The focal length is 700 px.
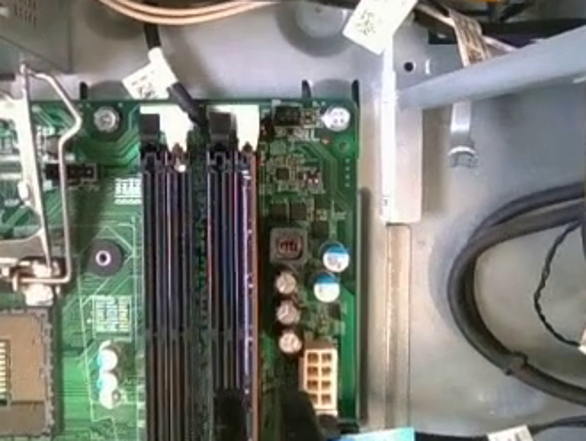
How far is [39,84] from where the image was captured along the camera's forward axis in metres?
0.20

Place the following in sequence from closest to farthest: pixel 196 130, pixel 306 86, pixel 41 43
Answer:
pixel 41 43, pixel 196 130, pixel 306 86

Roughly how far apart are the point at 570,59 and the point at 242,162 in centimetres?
11.0

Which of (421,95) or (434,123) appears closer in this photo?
(421,95)

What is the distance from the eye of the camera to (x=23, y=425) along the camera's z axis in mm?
219

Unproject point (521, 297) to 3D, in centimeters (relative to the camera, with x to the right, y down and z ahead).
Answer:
(7.6, 2.6, 24.8)

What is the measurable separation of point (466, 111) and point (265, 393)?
0.350ft

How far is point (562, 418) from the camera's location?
0.816 ft

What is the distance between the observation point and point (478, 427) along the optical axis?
250mm

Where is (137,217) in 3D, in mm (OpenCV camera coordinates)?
(-49, -1, 218)

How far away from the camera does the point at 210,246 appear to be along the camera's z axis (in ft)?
0.71

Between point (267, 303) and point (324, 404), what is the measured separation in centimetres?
3.5

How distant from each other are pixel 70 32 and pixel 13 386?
0.378ft

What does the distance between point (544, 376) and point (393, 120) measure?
9.6cm

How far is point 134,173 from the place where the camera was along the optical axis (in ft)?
0.71

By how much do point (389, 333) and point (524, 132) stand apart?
8.1cm

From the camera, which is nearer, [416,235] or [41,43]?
[41,43]

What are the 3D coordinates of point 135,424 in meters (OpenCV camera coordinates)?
(-0.051, 0.066, 0.225)

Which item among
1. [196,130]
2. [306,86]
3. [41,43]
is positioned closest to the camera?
[41,43]

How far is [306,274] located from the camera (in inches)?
8.75

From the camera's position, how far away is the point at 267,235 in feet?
0.72

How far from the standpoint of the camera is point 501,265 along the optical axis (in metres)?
0.25
